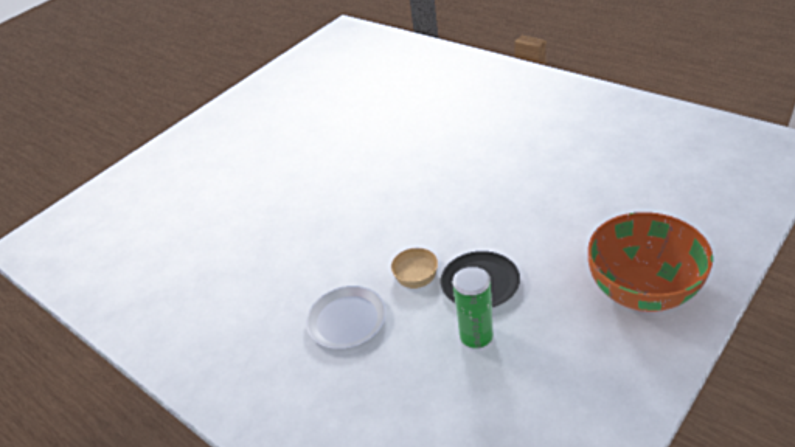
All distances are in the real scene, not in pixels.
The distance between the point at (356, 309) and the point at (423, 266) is 5.6 in.
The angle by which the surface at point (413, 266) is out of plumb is 89°.
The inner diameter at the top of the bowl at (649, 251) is 6.8 in.
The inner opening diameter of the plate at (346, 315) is 5.0 in.
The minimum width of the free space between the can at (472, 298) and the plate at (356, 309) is 4.9 in.
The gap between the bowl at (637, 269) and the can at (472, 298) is 6.5 in.
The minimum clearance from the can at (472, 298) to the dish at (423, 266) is 4.2 in.
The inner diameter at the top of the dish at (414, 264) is 3.1 in.
